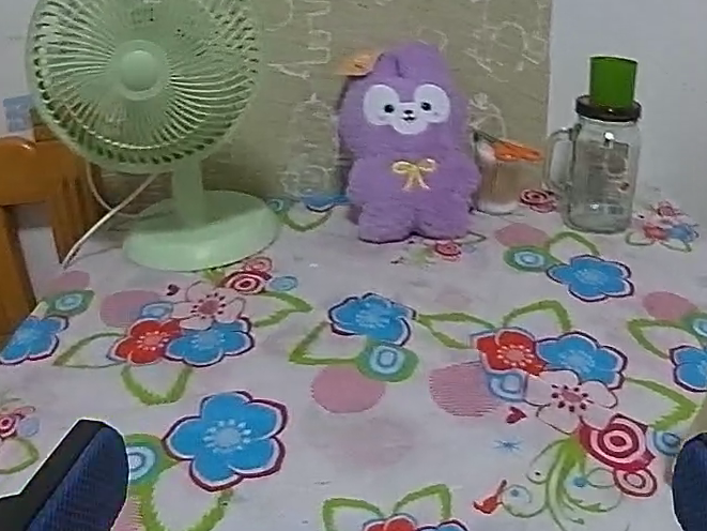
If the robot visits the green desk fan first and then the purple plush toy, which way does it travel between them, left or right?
right
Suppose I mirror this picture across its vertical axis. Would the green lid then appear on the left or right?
left
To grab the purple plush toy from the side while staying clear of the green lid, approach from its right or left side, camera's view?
left
